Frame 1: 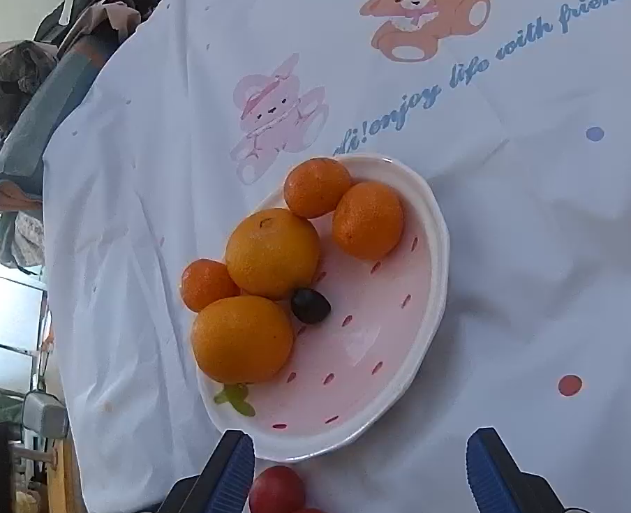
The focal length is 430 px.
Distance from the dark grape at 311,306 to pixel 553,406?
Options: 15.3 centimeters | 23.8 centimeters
15.3 centimeters
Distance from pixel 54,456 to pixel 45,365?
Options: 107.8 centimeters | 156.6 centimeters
107.8 centimeters
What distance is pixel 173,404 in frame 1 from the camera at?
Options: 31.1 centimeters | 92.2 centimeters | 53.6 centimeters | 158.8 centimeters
31.1 centimeters
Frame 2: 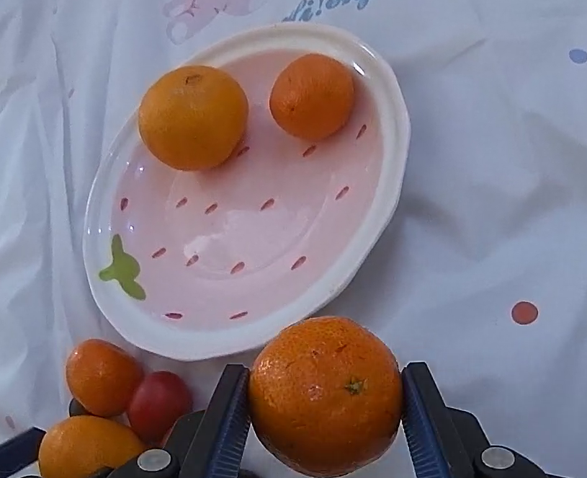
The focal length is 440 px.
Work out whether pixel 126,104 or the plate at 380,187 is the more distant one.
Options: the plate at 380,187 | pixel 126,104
pixel 126,104
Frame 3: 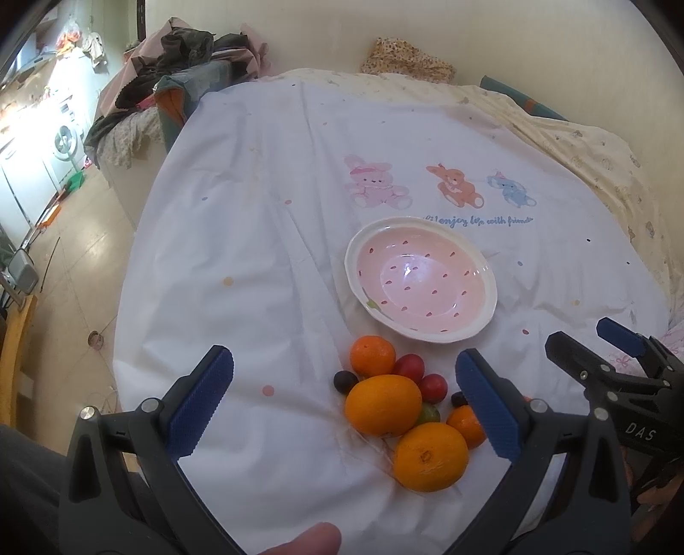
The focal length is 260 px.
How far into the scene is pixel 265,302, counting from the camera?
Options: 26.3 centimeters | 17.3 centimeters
26.3 centimeters
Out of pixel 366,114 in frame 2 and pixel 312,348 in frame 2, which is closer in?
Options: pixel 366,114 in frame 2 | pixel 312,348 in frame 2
pixel 312,348 in frame 2
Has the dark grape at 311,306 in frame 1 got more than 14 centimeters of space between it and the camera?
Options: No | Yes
Yes
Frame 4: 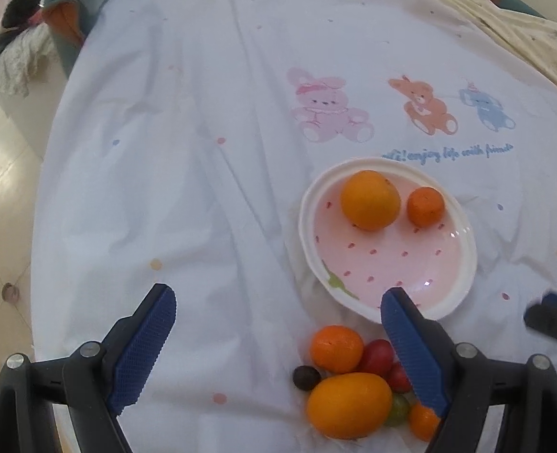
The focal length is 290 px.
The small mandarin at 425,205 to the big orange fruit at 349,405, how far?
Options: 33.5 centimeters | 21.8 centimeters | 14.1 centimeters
21.8 centimeters
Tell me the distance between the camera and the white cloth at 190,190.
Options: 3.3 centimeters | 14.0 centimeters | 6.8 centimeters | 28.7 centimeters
28.7 centimeters
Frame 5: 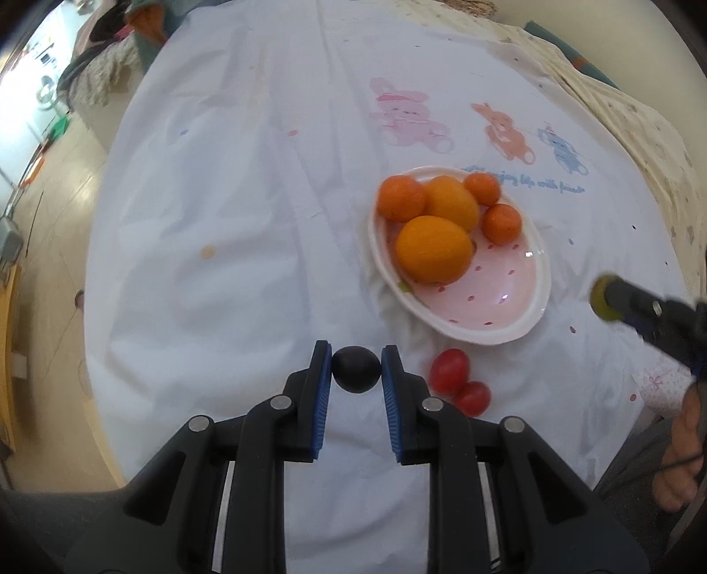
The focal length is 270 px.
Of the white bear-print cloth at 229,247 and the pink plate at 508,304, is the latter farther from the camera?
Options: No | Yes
Yes
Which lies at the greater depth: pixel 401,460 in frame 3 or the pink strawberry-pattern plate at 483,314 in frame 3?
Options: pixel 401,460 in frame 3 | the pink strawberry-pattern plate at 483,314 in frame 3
the pink strawberry-pattern plate at 483,314 in frame 3
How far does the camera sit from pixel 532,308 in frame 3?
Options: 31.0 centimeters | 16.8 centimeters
31.0 centimeters
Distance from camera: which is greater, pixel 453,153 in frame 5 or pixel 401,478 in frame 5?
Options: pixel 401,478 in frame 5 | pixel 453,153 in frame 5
pixel 453,153 in frame 5
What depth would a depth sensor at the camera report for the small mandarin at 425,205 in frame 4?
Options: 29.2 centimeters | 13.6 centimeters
29.2 centimeters
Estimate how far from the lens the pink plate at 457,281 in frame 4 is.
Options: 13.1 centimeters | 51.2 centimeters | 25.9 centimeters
25.9 centimeters
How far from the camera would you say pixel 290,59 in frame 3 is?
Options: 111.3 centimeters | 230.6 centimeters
111.3 centimeters
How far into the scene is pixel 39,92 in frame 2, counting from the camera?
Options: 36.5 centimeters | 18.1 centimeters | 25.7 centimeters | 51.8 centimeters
36.5 centimeters
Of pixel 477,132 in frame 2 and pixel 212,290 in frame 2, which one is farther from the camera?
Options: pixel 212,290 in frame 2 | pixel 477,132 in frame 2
pixel 212,290 in frame 2
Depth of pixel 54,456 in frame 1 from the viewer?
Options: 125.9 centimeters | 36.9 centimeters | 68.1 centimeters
125.9 centimeters
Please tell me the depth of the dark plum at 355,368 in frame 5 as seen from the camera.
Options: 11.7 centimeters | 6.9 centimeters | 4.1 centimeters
11.7 centimeters
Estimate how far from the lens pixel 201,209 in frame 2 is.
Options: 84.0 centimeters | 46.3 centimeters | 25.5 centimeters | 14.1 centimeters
25.5 centimeters
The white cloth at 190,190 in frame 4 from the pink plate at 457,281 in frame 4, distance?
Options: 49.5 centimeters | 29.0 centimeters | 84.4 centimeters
29.0 centimeters
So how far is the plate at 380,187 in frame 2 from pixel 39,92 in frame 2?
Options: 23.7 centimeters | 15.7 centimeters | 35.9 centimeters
35.9 centimeters
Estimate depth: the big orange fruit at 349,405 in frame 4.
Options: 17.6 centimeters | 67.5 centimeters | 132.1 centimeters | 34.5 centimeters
17.6 centimeters
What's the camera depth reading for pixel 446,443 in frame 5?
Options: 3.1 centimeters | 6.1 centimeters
6.1 centimeters
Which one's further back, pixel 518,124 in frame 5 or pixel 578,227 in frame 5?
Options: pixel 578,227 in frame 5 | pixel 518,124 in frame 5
pixel 518,124 in frame 5
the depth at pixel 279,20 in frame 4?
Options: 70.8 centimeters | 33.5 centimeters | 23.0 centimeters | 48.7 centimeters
48.7 centimeters
